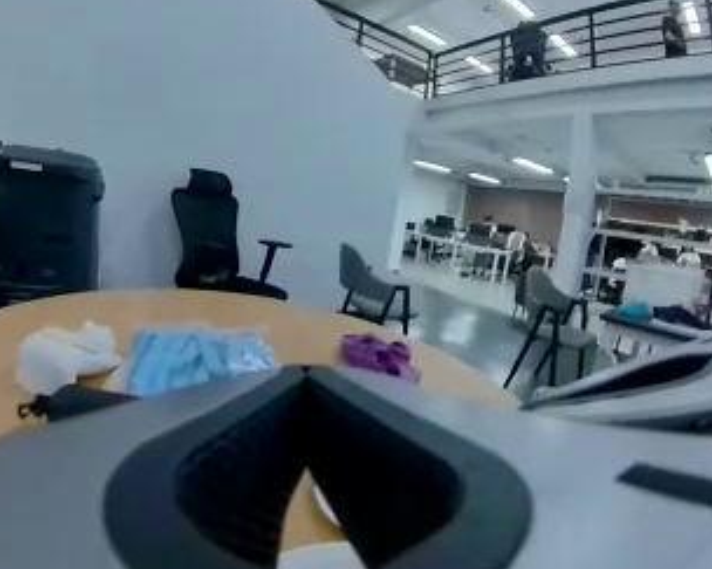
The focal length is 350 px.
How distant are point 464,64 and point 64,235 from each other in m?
5.169

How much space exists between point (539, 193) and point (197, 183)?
16.928 ft

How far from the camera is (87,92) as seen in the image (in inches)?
56.97

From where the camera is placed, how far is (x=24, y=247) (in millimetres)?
1063

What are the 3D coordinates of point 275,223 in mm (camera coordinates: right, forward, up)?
(-596, 2534, 440)

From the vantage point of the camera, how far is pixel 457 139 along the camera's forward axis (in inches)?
189.91

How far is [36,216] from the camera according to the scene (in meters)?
1.060

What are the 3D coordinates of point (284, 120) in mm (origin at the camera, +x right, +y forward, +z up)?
(-513, 2340, 1191)

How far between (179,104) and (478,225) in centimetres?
478.2

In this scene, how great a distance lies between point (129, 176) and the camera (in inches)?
69.42

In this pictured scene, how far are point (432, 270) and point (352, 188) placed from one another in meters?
2.920

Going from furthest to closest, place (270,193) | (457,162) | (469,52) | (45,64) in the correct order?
(457,162) → (469,52) → (270,193) → (45,64)

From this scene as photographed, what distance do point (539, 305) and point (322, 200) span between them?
175.2 cm

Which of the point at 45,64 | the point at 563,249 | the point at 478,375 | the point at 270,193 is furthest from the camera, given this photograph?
the point at 563,249

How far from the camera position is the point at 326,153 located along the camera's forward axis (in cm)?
269.0

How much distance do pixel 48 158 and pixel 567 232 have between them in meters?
4.124

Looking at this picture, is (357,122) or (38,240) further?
(357,122)

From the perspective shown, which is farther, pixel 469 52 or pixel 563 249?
pixel 469 52

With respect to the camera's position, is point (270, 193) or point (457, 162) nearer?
point (270, 193)

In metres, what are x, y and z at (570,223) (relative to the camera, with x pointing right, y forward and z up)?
(2.183, 3.342, 0.523)

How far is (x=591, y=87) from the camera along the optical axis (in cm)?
284.3

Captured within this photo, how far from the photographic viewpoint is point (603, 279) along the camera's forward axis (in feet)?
11.783

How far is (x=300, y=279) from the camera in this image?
2830 millimetres
